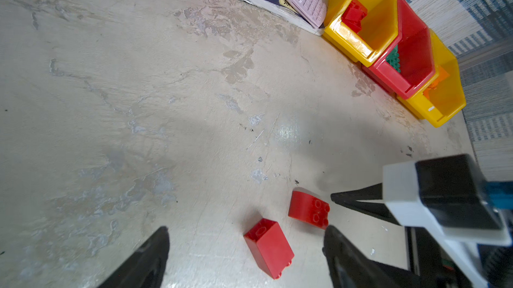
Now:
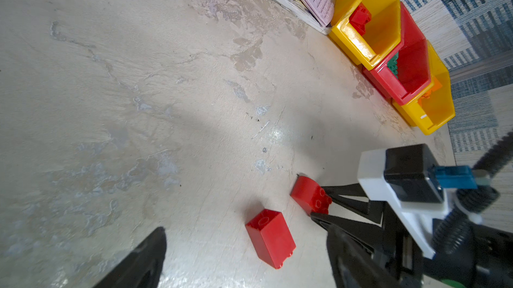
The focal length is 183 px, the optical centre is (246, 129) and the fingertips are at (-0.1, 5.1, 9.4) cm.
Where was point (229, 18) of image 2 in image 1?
[218, 32]
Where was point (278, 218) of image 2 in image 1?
[275, 227]
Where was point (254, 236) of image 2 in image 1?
[253, 247]
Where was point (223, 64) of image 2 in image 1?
[214, 78]
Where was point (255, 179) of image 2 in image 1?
[251, 189]
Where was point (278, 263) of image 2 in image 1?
[277, 273]
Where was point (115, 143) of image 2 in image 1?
[113, 166]
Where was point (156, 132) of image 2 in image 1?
[151, 152]
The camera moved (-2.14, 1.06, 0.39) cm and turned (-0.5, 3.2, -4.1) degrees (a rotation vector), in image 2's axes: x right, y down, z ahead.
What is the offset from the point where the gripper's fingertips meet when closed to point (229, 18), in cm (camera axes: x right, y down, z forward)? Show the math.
Match in image 1: (218, 32)
Lens distortion: small
With the camera's turn undone = (218, 32) rotated by (0.5, -3.2, 4.1) degrees = (214, 27)
Shift in x = 214 − 229 = -15 px
Pixels from centre = 214 − 246 = -32 px
Depth = (focal length × move right − pixels from centre × move ahead) ÷ shift = (183 × (-2.14) − (-32) × 0.39) ÷ (-15) = (-391.62 − (-12.48)) ÷ (-15) = -379.14 ÷ (-15) = 25.3 cm
Right of the camera ≈ -2.3 cm
Down from the camera ≈ -14.5 cm
Offset = (right, down, depth) − fingertips = (-2.3, -14.5, 25.3) − (-0.1, 5.1, 9.4) = (-2.2, -19.6, 15.9) cm
Between the fingers? no
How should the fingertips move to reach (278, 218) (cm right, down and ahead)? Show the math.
Match in image 1: (275, 227)
Lens distortion: small
With the camera's turn undone = (275, 227) rotated by (0.5, -3.2, 4.1) degrees = (258, 226)
Shift in x = 258 − 278 = -20 px
Pixels from centre = 258 − 246 = 12 px
Depth = (focal length × move right − pixels from centre × move ahead) ÷ shift = (183 × (-2.14) − 12 × 0.39) ÷ (-20) = (-391.62 − 4.68) ÷ (-20) = -396.3 ÷ (-20) = 19.8 cm
Right of the camera ≈ 3.6 cm
Down from the camera ≈ 9.1 cm
Offset = (right, down, depth) − fingertips = (3.6, 9.1, 19.8) − (-0.1, 5.1, 9.4) = (3.7, 4.0, 10.4) cm
Between the fingers? no
